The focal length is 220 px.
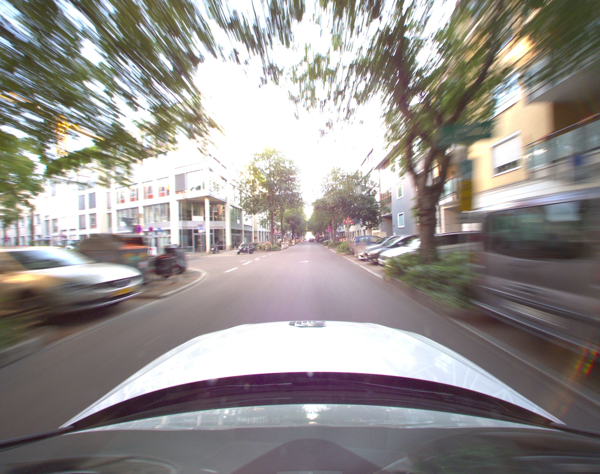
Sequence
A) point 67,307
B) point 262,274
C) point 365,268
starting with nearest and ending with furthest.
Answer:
point 67,307 → point 262,274 → point 365,268

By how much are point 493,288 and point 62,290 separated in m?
7.21

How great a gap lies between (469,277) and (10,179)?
12310 mm

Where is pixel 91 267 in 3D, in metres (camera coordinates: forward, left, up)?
(4.96, 4.70, -0.70)

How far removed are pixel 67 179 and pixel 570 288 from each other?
986cm

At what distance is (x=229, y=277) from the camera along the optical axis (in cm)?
902

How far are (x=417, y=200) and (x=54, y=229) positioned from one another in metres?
59.3

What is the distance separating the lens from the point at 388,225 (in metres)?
28.7

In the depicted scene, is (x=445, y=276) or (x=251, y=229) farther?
(x=251, y=229)

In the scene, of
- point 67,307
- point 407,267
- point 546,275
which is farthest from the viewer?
point 407,267

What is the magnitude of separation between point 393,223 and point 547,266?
27373mm

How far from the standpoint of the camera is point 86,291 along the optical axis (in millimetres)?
4406

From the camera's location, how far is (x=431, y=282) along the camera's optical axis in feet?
17.1

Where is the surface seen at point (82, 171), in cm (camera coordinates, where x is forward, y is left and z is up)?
(639, 632, 181)

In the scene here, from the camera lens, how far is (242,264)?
13.6m

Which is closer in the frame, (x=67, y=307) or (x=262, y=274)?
(x=67, y=307)

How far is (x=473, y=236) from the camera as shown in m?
3.62

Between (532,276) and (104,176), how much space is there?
421 inches

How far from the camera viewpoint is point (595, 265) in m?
2.10

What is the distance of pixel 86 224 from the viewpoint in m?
35.5

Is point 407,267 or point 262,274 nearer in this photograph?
point 407,267

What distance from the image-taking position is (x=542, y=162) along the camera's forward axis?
7902 millimetres

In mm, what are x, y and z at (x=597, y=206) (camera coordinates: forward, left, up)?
(2053, -2685, 264)
